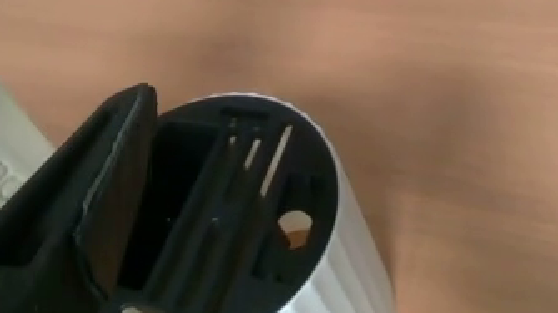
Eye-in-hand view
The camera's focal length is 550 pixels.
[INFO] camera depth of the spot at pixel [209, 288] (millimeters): 272
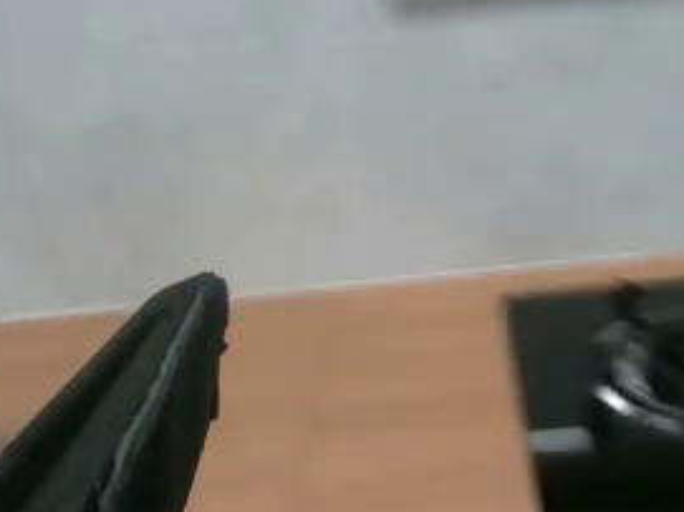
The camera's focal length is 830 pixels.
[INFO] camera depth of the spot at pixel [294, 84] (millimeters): 921
